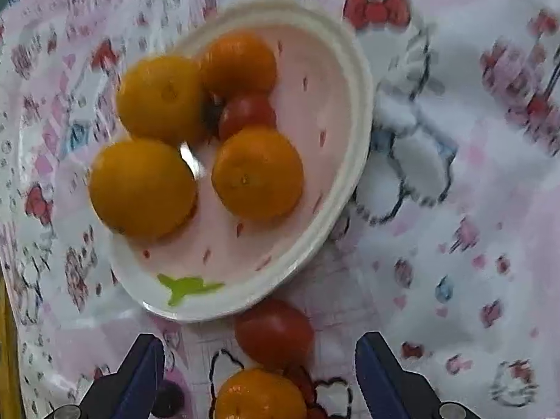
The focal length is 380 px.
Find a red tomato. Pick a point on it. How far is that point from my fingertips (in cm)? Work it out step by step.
Where the fingertips would meet: at (262, 349), depth ≈ 12.9 cm
Red tomato: at (274, 339), depth ≈ 15.8 cm
Forward = object depth - fingertip depth = 15.8 - 12.9 = 2.9 cm
Right of the fingertips ≈ 0.5 cm
Down from the fingertips ≈ 0.4 cm
Straight-line distance = √(forward² + right² + down²) = √(2.9² + 0.5² + 0.4²) = 3.0 cm
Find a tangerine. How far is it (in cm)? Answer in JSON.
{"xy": [259, 410], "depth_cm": 15.0}
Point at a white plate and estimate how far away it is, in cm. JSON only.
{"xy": [354, 102], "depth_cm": 15.2}
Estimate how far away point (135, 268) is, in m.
0.224
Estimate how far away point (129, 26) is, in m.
0.296
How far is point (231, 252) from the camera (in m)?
0.205
